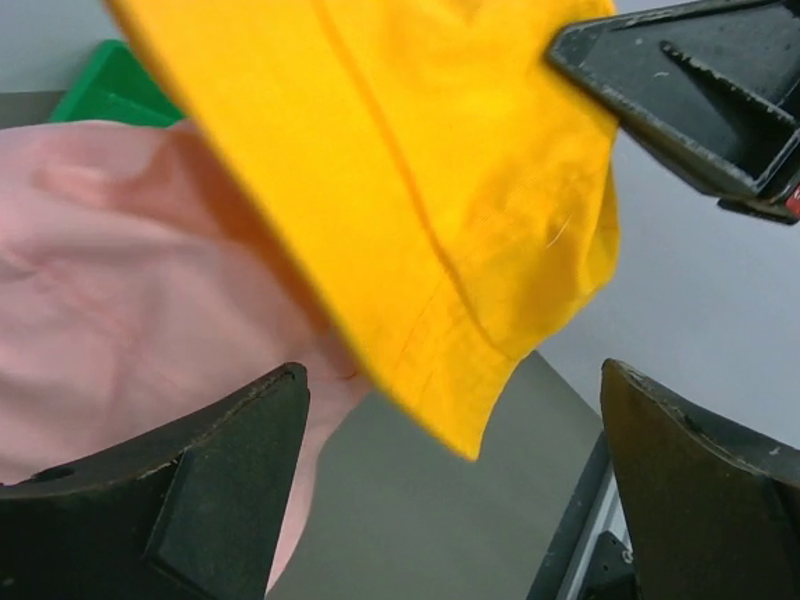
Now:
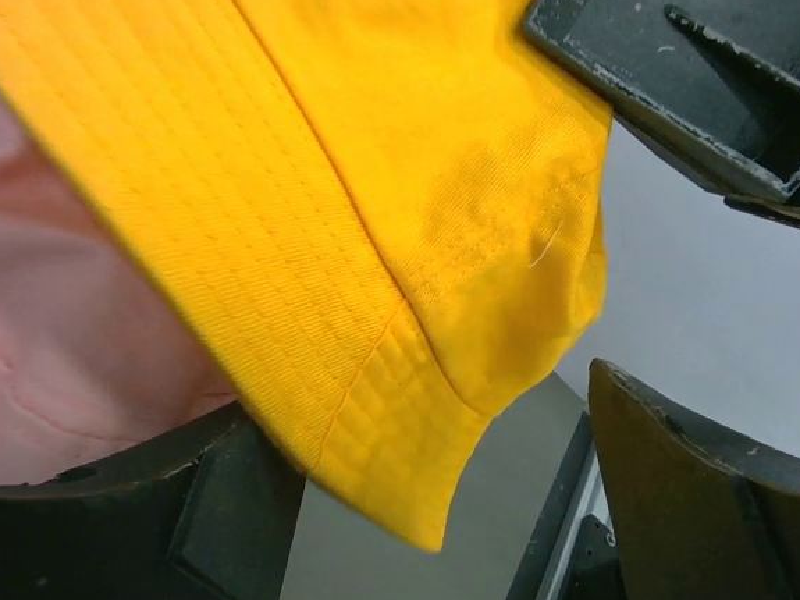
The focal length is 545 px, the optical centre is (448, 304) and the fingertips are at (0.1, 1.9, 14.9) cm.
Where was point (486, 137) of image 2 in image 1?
[514, 146]
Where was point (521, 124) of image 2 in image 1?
[542, 135]
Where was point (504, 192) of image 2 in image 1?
[526, 190]
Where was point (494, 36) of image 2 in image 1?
[526, 64]
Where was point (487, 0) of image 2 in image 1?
[522, 37]
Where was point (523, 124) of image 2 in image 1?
[544, 135]
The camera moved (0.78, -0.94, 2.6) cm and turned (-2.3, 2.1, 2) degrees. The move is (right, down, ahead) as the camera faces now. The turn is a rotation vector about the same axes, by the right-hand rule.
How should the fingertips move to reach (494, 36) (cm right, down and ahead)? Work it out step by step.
Same point in image 1: (526, 64)
Lens distortion: small
With the camera's turn undone = (526, 64) rotated by (2.3, -2.1, -2) degrees = (498, 36)
Disparity in x = 498 - 494 = 4 px, too small to triangulate
Estimated depth ~ 13.2 cm
Right of the camera = (x - centre x) * depth / focal length = (494 - 448) * 13.2 / 545 = 1.1 cm
Down from the camera = (y - centre y) * depth / focal length = (36 - 304) * 13.2 / 545 = -6.5 cm
From the fingertips = (right, down, depth) - fingertips = (1.1, -6.5, 13.2) - (0.1, 1.9, 14.9) = (1.0, -8.4, -1.7) cm
Between the fingers? no
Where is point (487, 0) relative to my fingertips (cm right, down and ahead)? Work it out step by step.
Same point in image 1: (522, 37)
Lens distortion: small
With the camera's turn undone = (522, 37) rotated by (2.3, -2.1, -2) degrees = (493, 8)
Disparity in y = 8 - 0 = 8 px, too small to triangulate
Estimated depth ~ 12.9 cm
Right of the camera = (x - centre x) * depth / focal length = (487 - 448) * 12.9 / 545 = 0.9 cm
Down from the camera = (y - centre y) * depth / focal length = (0 - 304) * 12.9 / 545 = -7.2 cm
From the fingertips = (right, down, depth) - fingertips = (0.9, -7.2, 12.9) - (0.1, 1.9, 14.9) = (0.8, -9.1, -2.0) cm
Between the fingers? no
